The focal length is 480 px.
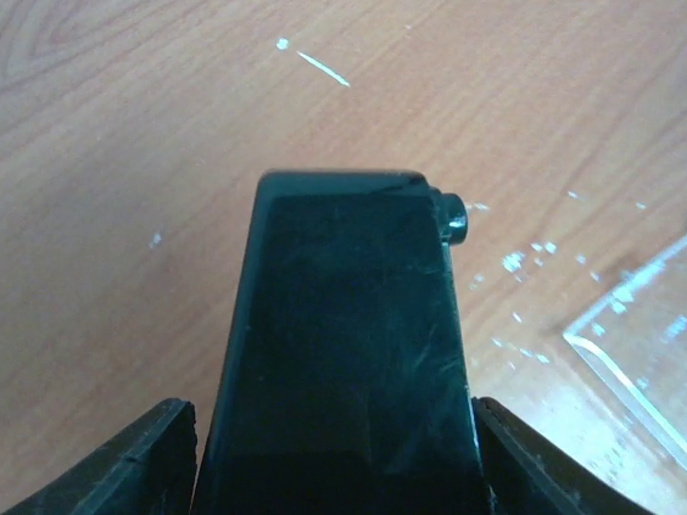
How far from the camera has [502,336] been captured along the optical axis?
180 millimetres

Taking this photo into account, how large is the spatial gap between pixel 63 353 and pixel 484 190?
165 mm

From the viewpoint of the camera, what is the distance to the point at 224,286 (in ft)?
0.559

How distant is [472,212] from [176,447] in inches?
5.50

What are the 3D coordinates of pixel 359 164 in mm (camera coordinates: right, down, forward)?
(6, -36, 184)

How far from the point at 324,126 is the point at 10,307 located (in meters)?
0.131

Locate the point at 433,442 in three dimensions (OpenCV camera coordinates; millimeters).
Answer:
(14, 29, 74)

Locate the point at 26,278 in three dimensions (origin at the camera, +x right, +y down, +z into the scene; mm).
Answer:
(-112, 7, 162)

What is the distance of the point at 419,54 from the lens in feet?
0.637

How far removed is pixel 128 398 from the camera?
0.526ft

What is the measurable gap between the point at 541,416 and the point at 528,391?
1.0 cm

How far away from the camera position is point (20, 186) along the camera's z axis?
167 millimetres

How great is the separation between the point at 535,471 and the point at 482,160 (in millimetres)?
145

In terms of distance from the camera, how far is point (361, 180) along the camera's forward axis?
9.2cm

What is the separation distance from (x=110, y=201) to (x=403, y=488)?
147 mm

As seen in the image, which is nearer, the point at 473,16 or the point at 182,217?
the point at 182,217

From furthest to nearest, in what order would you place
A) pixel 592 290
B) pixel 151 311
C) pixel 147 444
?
pixel 592 290 > pixel 151 311 > pixel 147 444

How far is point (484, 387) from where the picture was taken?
176 mm

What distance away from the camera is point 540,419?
0.177 m

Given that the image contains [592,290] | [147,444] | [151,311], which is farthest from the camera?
[592,290]

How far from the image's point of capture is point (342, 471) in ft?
0.231

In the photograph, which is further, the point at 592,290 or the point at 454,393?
the point at 592,290
